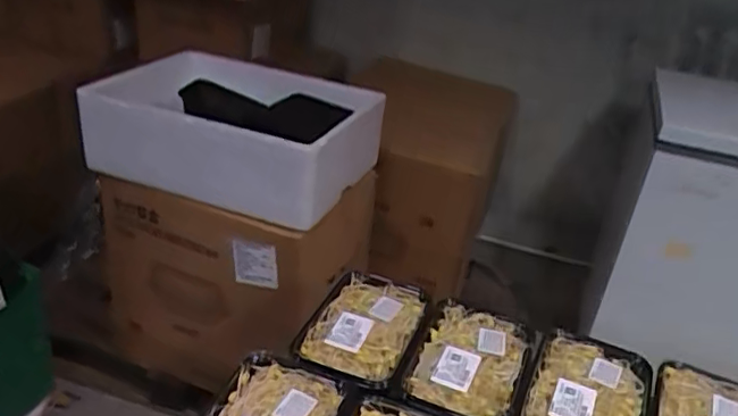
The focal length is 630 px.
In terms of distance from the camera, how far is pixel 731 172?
5.242 ft

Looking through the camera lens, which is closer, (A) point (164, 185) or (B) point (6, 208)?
(A) point (164, 185)

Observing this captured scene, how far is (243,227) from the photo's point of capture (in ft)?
4.298

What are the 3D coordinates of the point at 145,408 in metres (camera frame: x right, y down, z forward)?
(-0.582, 0.523, 1.656)

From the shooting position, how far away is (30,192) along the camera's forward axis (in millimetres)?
1769

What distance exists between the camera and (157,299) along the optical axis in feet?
4.768

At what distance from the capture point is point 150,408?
1.660 m

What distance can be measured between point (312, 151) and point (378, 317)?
1.765ft

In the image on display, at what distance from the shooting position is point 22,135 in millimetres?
1801

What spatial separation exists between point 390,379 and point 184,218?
0.811 m

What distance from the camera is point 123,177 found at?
1372mm

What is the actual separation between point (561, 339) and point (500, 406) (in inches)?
5.74

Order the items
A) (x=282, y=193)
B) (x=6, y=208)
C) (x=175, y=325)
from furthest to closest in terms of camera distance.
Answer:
(x=6, y=208) > (x=175, y=325) > (x=282, y=193)

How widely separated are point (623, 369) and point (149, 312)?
1.107m

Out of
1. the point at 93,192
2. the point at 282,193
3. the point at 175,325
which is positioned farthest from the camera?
the point at 93,192

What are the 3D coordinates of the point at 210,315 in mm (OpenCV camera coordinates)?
(-354, 240, 1417)

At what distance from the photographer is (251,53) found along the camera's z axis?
1.819 meters

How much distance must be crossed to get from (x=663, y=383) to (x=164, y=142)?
1035 millimetres

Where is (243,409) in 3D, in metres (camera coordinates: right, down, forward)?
(-0.124, 0.199, 0.626)

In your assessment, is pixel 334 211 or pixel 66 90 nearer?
pixel 334 211

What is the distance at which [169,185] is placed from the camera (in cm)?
133.8

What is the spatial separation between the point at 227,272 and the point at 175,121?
0.335 metres

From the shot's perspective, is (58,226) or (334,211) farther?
(58,226)
